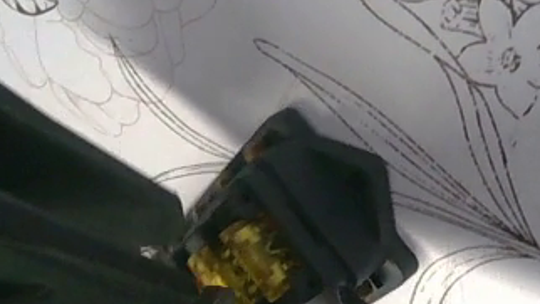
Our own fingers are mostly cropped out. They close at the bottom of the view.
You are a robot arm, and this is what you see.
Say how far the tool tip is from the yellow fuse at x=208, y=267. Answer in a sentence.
The yellow fuse at x=208, y=267 is located 0.7 inches from the end effector's fingertips.
